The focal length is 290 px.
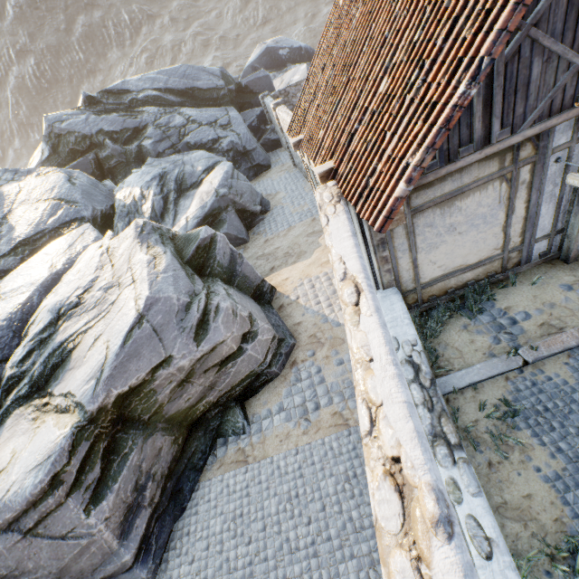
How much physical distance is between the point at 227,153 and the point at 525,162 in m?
15.2

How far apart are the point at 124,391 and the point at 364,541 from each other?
4.11 m

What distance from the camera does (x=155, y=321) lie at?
4938mm

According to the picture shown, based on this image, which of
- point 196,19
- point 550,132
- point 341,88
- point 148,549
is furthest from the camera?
point 196,19

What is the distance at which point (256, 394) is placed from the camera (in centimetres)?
636

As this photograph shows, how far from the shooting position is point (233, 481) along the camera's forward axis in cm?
521

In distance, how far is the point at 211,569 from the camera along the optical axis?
173 inches

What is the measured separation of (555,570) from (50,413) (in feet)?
24.7

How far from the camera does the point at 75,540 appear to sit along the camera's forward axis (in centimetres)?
415

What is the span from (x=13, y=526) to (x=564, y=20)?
9523mm

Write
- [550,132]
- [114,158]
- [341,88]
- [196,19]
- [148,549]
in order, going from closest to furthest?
[550,132]
[148,549]
[341,88]
[114,158]
[196,19]

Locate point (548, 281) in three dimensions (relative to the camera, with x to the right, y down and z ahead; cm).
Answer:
(507, -15, 567)

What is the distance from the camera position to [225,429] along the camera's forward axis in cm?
595

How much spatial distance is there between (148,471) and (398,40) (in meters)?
8.07

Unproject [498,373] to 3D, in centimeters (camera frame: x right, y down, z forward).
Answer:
(345, 139, 479)

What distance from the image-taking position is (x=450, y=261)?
561cm

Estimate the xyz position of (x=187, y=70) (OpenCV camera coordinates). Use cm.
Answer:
(-713, -1537, 2028)

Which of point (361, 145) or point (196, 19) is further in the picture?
point (196, 19)

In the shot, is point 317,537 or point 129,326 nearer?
point 317,537

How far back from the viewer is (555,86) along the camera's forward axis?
376cm

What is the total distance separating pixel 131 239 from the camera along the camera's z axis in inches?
260

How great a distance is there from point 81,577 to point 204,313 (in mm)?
4314
